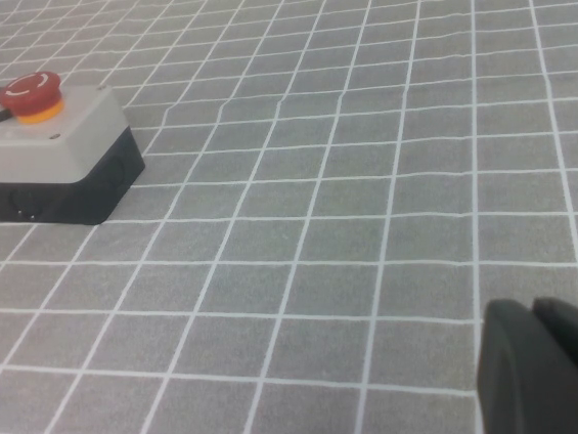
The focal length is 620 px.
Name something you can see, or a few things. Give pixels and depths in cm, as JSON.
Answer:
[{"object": "box", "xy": [46, 145], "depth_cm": 37.0}]

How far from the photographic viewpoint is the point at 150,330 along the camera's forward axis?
315 mm

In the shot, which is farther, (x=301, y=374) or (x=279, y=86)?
(x=279, y=86)

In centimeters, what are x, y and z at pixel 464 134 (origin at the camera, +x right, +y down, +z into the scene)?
(11.0, -5.2, 39.0)

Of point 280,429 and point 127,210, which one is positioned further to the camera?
point 127,210

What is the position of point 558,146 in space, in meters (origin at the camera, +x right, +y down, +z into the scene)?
(0.155, -0.040, 0.361)

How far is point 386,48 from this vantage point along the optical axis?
50.8 cm

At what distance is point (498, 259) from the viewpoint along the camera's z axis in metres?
0.301

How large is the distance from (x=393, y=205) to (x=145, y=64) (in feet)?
1.096

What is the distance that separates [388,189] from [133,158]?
0.180 meters

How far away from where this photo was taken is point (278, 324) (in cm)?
30.0

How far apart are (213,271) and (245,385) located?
83 mm

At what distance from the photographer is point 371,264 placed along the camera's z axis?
319mm

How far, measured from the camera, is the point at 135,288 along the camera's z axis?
1.128 ft

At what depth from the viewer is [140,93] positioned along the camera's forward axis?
0.540 meters

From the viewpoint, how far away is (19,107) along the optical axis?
389 mm

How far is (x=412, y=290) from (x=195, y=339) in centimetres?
10.9

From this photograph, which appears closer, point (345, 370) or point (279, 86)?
point (345, 370)
